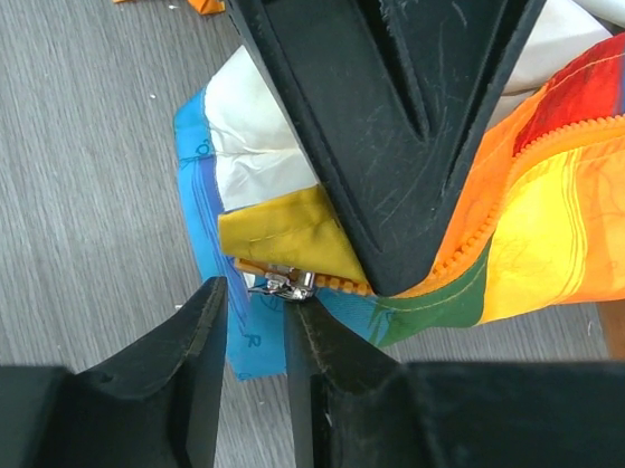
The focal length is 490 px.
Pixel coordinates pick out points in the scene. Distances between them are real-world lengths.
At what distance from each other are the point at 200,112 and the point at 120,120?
43 millimetres

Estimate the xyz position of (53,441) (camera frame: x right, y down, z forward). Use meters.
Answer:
(-0.019, 0.015, 0.033)

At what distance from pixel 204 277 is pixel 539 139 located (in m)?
0.163

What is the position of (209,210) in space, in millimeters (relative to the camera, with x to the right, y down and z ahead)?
(-52, -12, 240)

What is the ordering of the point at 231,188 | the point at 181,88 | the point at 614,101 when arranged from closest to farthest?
the point at 614,101
the point at 231,188
the point at 181,88

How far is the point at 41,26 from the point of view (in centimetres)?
23.4

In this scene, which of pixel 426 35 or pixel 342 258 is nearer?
pixel 426 35

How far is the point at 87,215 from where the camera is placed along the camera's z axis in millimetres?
237

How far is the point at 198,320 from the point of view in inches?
4.10

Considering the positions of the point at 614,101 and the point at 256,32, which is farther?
the point at 614,101

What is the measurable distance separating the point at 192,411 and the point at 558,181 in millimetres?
161

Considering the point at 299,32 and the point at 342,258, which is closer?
the point at 299,32

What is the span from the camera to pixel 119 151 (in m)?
0.241

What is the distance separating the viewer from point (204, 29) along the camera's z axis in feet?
0.828

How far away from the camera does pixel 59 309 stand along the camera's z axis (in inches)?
9.14

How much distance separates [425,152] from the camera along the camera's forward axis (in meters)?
0.103

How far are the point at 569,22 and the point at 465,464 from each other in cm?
23.9

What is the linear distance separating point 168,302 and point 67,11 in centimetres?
16.0

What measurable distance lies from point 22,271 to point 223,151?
11.9 cm

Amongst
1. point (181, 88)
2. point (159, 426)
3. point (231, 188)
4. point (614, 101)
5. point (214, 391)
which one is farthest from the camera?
point (181, 88)

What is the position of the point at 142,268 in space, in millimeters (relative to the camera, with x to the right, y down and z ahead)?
(-88, 18, 242)

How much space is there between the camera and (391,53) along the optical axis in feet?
0.301

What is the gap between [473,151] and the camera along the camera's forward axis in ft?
0.342
